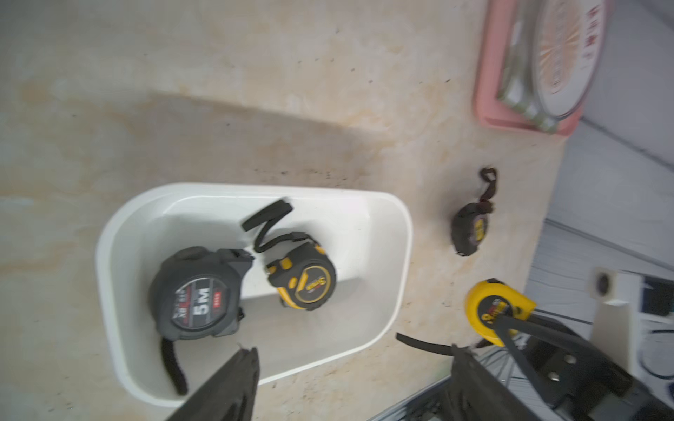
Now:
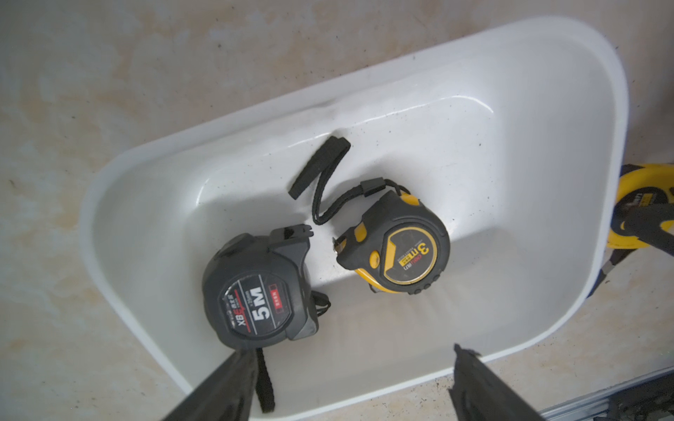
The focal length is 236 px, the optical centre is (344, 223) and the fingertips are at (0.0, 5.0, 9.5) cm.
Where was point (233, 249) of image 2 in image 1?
[195, 256]
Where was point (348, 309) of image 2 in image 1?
[257, 320]
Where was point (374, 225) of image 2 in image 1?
[298, 260]
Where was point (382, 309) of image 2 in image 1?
[283, 322]
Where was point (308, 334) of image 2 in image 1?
[228, 333]
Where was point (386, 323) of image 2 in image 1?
[284, 331]
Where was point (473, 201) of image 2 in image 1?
[351, 260]
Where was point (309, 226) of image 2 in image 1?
[248, 252]
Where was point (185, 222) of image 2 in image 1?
[147, 225]
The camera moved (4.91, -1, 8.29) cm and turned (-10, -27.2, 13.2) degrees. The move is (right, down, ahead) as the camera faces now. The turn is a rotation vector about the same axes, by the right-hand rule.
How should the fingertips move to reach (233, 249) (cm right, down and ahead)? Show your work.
Same point in image 1: (195, 256)
Lens distortion: small
Corrected for the turn = (195, 256) rotated by (10, 27.2, -13.2) degrees = (328, 229)
Shift in x = 328 - 233 = 95 px
Pixels from centre = 328 - 344 = -16 px
Depth = (focal length * move right - pixels from centre * move ahead) / shift = (236 * 4.91 - (-16) * 8.29) / 95 = (1158.76 - (-132.64)) / 95 = 1291.4 / 95 = 13.6 cm
Right of the camera = (x - centre x) * depth / focal length = (233 - 344) * 13.6 / 236 = -6.4 cm
Down from the camera = (y - centre y) * depth / focal length = (249 - 223) * 13.6 / 236 = 1.5 cm
Offset = (right, down, depth) - fingertips = (-6.4, 1.5, 13.6) - (0.0, 5.0, 9.5) = (-6.4, -3.5, 4.1) cm
If I closed now, would that point be between the fingertips? no
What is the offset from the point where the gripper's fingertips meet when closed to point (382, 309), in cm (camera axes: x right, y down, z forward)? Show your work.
Same point in image 1: (283, 322)
Lens distortion: small, but non-square pixels can throw off triangulation
Depth by eye: about 18.9 cm
Right of the camera: about 3.0 cm
Down from the camera: about 6.5 cm
Offset = (right, down, depth) - fingertips = (3.0, 6.5, 18.9) - (0.0, 5.0, 9.5) = (3.0, 1.5, 9.4) cm
If I closed now, would that point be between the fingertips? no
